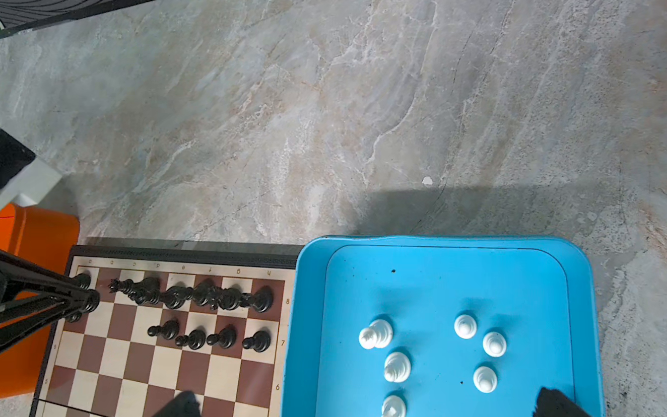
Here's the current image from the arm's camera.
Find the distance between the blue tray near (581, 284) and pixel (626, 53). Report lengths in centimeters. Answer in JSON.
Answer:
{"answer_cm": 18.3}
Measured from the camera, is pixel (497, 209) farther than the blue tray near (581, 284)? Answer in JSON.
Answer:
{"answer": true}
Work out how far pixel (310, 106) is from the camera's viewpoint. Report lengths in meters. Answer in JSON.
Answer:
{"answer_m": 0.346}
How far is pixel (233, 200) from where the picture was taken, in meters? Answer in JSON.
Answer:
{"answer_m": 0.354}
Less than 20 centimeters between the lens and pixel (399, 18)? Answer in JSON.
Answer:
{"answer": false}
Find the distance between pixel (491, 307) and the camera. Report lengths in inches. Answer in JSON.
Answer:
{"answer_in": 9.3}
